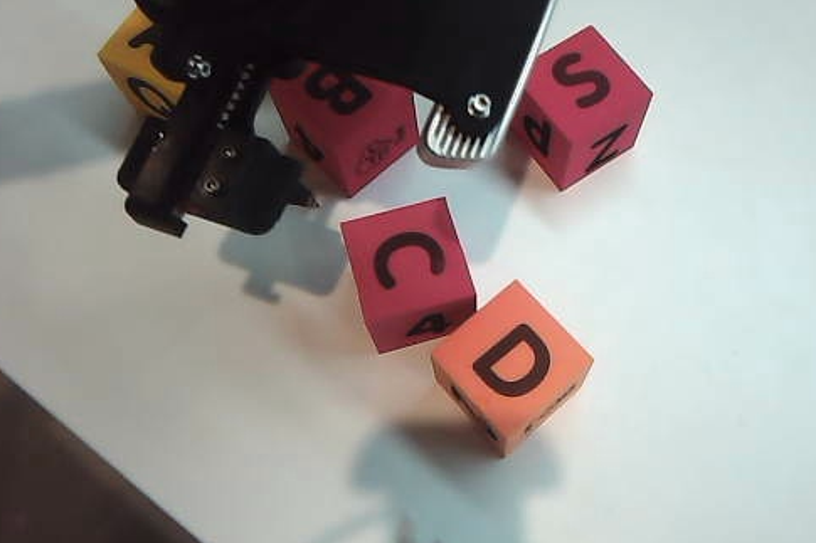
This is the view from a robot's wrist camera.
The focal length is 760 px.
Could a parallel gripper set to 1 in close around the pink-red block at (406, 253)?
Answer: No
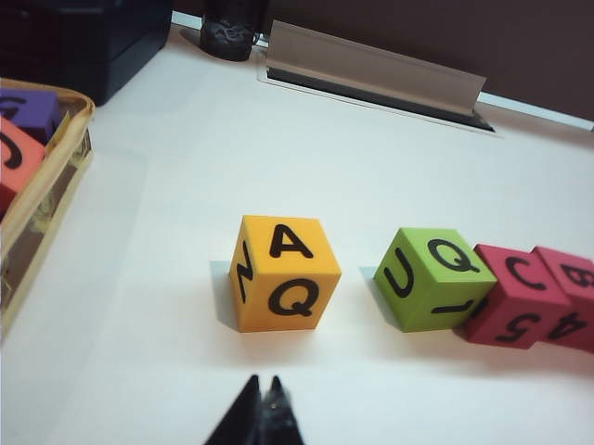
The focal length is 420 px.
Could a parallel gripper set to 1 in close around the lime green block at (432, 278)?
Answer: No
